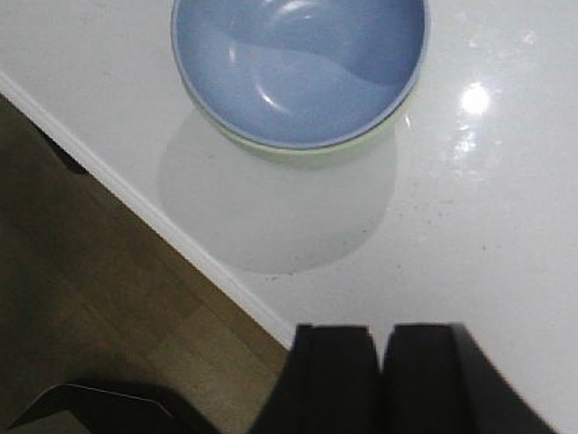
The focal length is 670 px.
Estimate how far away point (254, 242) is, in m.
0.381
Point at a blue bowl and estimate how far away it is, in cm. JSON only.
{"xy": [299, 19], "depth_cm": 40.4}
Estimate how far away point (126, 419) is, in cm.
96.5
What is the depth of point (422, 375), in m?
0.101
